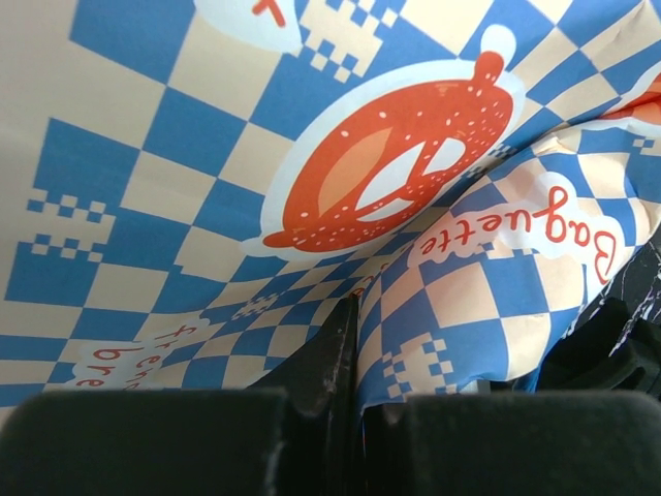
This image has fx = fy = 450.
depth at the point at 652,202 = 0.117 metres
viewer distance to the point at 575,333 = 0.264 metres
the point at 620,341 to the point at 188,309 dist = 0.250 metres
